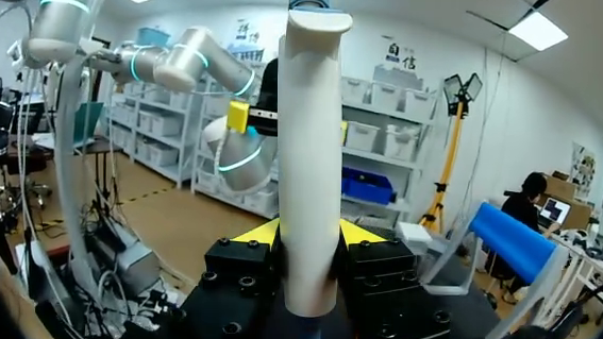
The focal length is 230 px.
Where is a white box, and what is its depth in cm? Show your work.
Location: (362, 135)
Edges: (358, 149), (364, 124)
Size in pixels = √((364 − 358)² + (149 − 124)²) = 26 px
True size ≈ 22.9 cm
Depth = focal length × true size / size in pixels = 230 × 22.9 / 26 = 202.6 cm
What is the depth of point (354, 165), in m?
2.493
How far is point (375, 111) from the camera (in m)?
1.935
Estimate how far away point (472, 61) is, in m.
2.159
